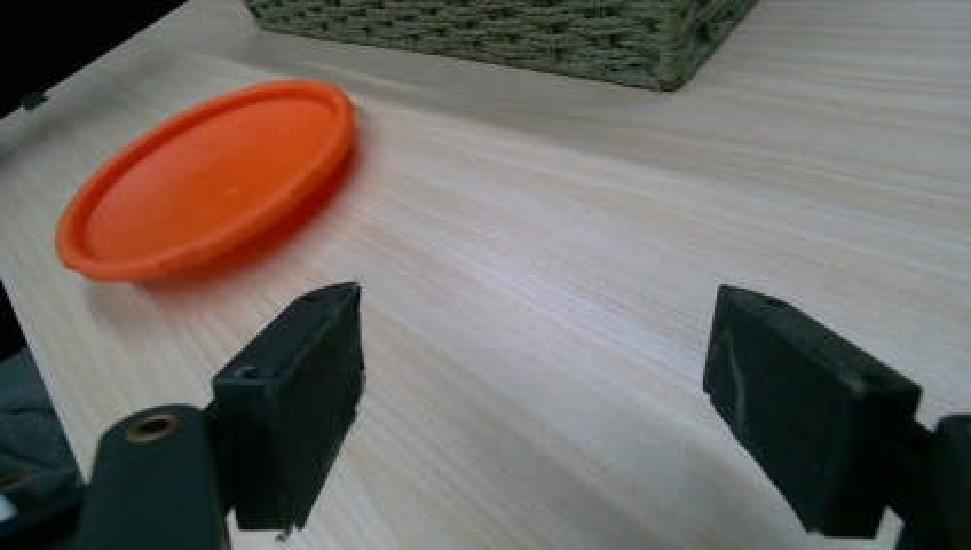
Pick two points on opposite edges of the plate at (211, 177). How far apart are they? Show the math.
Physical span ≈ 14.6 cm
Opposite edges: (63, 263), (354, 117)
Apparent span = √((354 − 63)² + (263 − 117)²) = 326 px
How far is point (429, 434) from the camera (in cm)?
14.3
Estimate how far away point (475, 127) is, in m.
0.229
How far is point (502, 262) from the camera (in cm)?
17.4
